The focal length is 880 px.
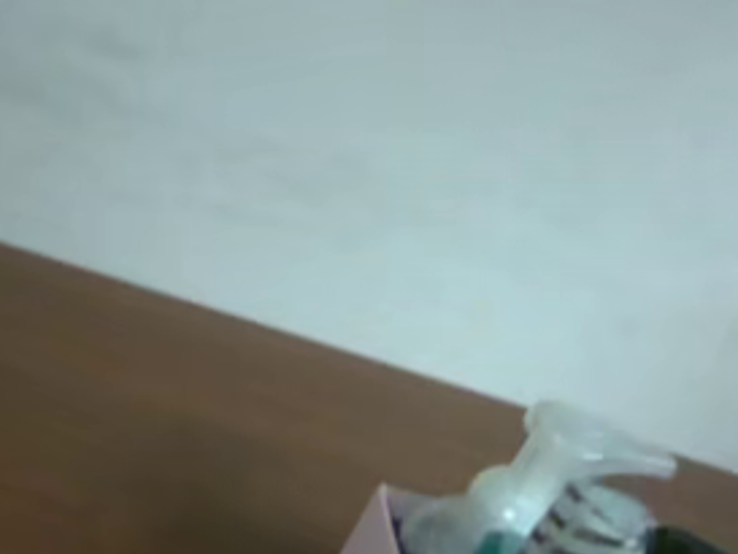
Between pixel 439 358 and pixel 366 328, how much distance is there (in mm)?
67

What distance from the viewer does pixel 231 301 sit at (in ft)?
2.233

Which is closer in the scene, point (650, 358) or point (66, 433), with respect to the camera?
point (66, 433)

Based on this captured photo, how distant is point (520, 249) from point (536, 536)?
419mm

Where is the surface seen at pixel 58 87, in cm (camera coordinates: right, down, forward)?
(-21.5, -13.2, 58.4)

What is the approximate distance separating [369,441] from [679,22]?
1.164 feet

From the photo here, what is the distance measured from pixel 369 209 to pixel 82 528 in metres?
0.332

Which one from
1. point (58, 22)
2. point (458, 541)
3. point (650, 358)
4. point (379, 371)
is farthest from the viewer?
point (650, 358)

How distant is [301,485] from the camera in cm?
53.1

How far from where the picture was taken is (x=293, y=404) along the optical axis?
60.9 centimetres

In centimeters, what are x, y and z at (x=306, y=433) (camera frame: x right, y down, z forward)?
(-4.2, 10.3, 58.2)

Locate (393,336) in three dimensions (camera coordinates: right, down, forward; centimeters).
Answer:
(1.7, 4.8, 71.7)

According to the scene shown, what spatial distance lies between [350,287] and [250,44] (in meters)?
0.204

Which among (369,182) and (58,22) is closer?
(58,22)

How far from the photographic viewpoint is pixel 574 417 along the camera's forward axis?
0.363 metres

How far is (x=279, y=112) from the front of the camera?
24.37 inches

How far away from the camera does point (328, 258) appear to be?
67.7cm

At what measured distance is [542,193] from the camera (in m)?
0.679

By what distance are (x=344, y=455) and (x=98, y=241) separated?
242 mm

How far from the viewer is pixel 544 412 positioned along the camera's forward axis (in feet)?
1.179

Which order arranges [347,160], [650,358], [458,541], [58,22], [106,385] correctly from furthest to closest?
[650,358], [347,160], [58,22], [106,385], [458,541]

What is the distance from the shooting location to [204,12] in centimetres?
57.9

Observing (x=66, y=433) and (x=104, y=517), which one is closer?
(x=104, y=517)
